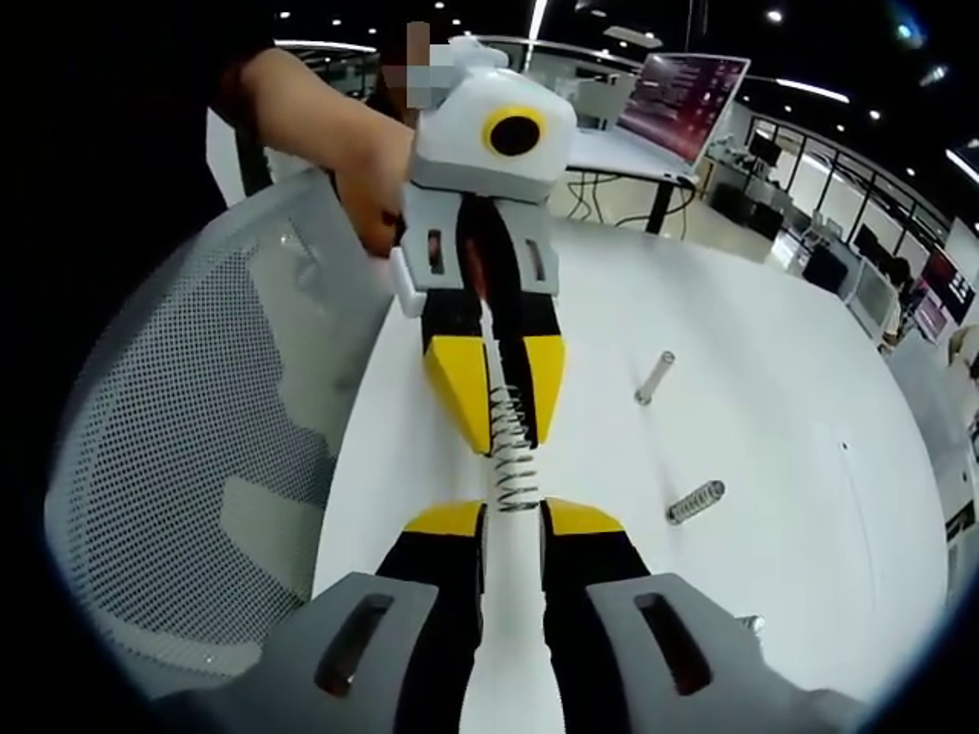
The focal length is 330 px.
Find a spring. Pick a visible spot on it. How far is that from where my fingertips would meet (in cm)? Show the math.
Where the fingertips would meet: pixel (513, 510), depth ≈ 12.5 cm
Spring: pixel (514, 473), depth ≈ 12.3 cm
Ahead = object depth - fingertip depth = 12.3 - 12.5 = -0.2 cm
Right of the fingertips ≈ 0.0 cm
Down from the fingertips ≈ -1.8 cm
Total distance = sqrt(ahead^2 + right^2 + down^2) = sqrt((-0.2)^2 + 0.0^2 + (-1.8)^2) = 1.8 cm
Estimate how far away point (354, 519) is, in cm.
18.4
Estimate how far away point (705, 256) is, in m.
0.541
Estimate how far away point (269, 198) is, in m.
0.187
